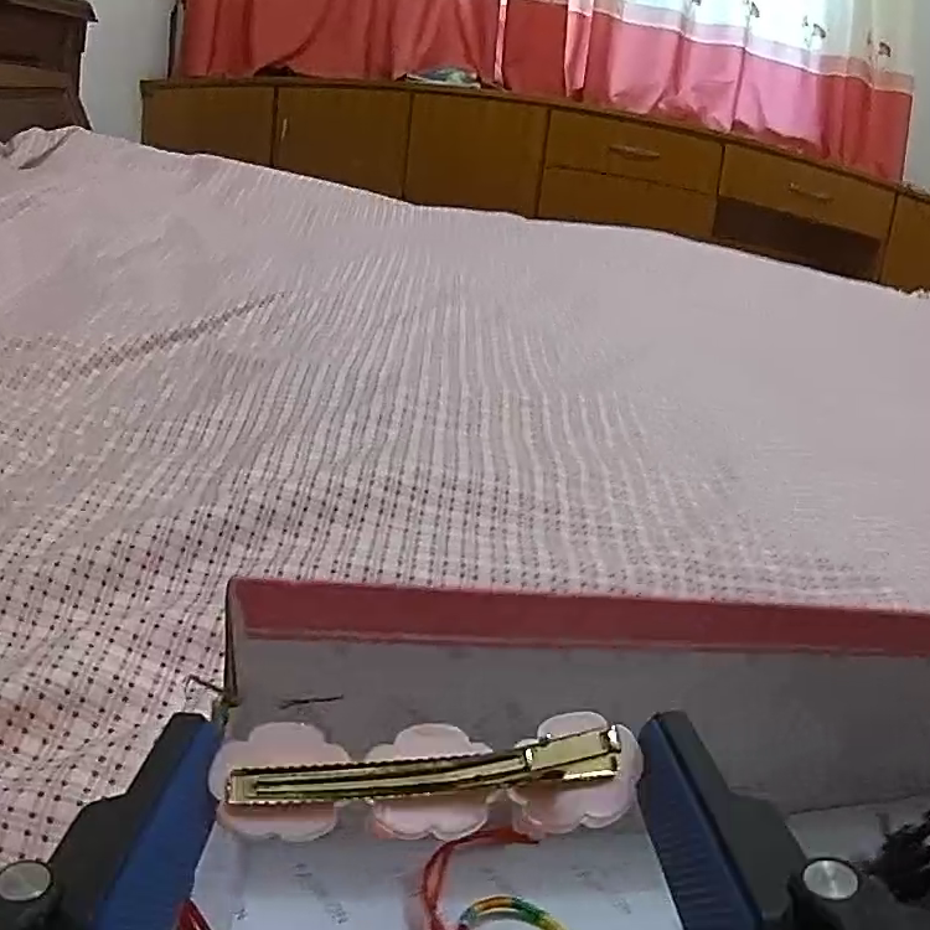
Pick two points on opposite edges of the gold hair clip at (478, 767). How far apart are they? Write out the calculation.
Physical size: about 5.8 cm
Endpoints: (224, 796), (620, 751)
Apparent size = sqrt((620 - 224)^2 + (796 - 751)^2) = 399 px
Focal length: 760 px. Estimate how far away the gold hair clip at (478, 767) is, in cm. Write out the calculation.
Depth = focal length * physical size / apparent size = 760 * 5.8 / 399 = 11.0 cm
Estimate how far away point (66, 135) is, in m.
0.938
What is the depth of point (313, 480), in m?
0.354
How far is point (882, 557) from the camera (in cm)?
35.4
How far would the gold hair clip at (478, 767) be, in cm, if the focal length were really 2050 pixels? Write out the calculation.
Depth = focal length * physical size / apparent size = 2050 * 5.8 / 399 = 29.8 cm
